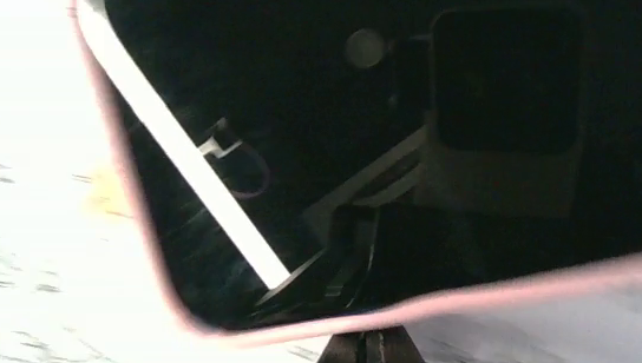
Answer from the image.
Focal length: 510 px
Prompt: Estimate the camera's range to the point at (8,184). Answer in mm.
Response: 116

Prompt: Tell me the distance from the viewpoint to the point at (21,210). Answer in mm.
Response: 116

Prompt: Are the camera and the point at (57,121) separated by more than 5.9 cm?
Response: yes

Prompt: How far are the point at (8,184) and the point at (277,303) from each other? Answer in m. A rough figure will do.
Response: 0.07

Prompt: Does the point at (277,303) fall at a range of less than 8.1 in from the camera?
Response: yes

